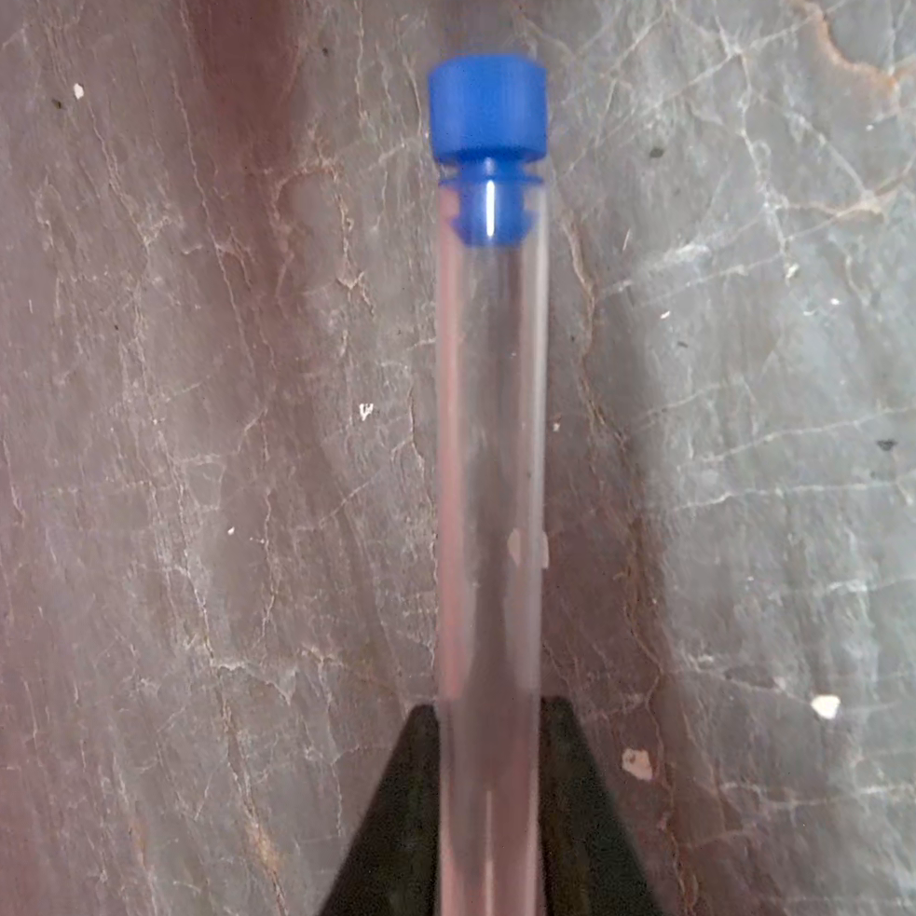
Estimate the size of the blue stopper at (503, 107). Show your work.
Physical span ≈ 1.4 cm
Endpoints: (430, 110), (546, 106)
Span in the image = sqrt((546 - 430)^2 + (110 - 106)^2) = 116 px
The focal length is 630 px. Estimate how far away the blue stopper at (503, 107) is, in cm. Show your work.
Depth = focal length * physical span / span in the image = 630 * 1.4 / 116 = 7.6 cm
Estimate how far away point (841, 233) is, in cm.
10.7
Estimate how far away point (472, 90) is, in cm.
7.5
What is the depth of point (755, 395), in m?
0.118
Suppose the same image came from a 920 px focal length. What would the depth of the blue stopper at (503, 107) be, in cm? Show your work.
Depth = focal length * physical span / span in the image = 920 * 1.4 / 116 = 11.1 cm
